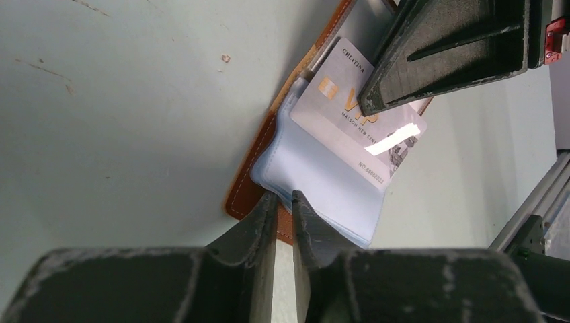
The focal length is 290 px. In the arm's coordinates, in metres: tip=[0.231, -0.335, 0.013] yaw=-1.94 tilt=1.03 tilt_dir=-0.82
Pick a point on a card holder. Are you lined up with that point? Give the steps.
Card holder: at (244, 195)
Where the gripper would land if it went straight down: (274, 195)
Error right in the image ≈ -0.019 m
Error up in the image ≈ 0.001 m
Image right, in the arm's axes = (cos(yaw), sin(yaw)) = (cos(-1.94), sin(-1.94)) = (-0.361, -0.933)
Image up, in the arm's axes = (-sin(yaw), cos(yaw)) = (0.933, -0.361)
Move = error right × image right + error up × image up = -0.019 × (-0.361, -0.933) + 0.001 × (0.933, -0.361) = (0.008, 0.017) m
New position = tip + move = (0.231, -0.335) + (0.008, 0.017) = (0.239, -0.318) m
Distance to move = √(0.008² + 0.017²) = 0.019 m
Lined up (within 0.02 m)? 0.019 < 0.02, so yes
